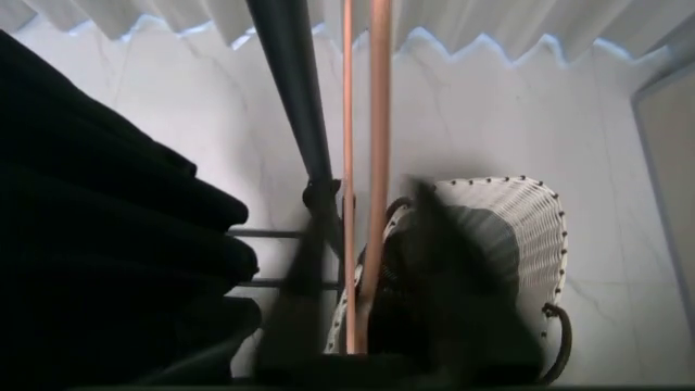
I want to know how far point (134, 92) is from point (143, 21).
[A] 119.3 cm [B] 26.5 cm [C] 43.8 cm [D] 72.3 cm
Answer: B
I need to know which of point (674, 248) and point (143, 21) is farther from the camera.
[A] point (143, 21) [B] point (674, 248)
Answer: A
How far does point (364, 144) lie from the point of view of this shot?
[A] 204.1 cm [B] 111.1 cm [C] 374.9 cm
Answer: B
